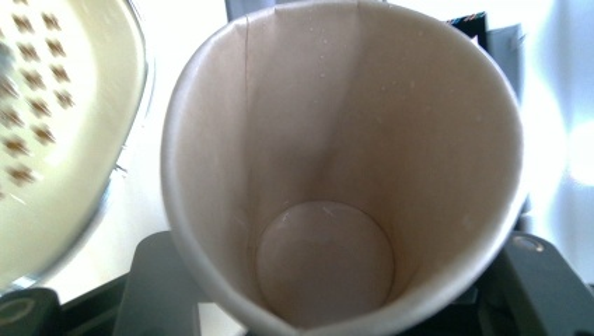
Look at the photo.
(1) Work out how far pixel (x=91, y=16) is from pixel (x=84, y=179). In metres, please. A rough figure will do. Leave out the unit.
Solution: 0.08
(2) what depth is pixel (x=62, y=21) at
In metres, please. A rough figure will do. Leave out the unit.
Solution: 0.13
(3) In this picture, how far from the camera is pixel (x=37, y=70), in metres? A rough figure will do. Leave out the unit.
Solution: 0.13
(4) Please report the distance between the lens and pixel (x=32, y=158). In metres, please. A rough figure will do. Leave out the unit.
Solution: 0.12
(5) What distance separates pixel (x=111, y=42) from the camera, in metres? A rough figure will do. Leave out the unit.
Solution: 0.14
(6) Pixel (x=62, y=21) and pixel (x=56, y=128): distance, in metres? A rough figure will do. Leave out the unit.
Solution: 0.05
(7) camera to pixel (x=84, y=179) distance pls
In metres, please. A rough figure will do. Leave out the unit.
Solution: 0.13
